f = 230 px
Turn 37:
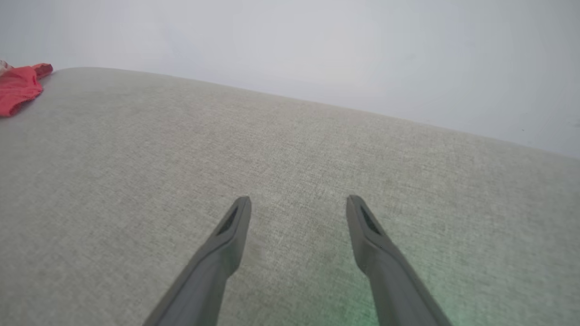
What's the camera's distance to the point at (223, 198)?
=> Around 149 millimetres.
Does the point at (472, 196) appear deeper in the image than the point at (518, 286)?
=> Yes.
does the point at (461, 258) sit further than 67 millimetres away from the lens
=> Yes.
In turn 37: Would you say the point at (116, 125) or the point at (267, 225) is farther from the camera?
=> The point at (116, 125).
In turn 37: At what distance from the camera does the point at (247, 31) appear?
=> Around 382 millimetres.
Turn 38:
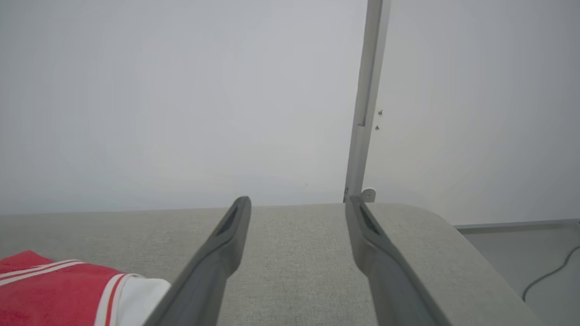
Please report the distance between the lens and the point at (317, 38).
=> Around 444 millimetres.
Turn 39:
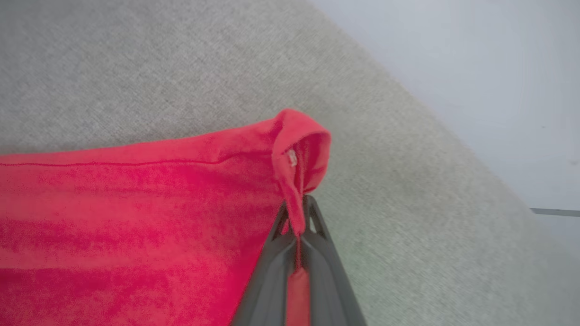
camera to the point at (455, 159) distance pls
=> Around 197 millimetres.
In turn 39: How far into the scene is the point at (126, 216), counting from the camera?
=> Around 137 millimetres.
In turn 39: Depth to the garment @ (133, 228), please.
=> Around 135 millimetres.
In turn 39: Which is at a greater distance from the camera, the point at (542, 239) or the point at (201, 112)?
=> The point at (542, 239).
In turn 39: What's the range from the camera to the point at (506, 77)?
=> Around 250 millimetres.
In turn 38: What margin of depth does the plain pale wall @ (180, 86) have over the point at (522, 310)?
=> Around 219 millimetres.
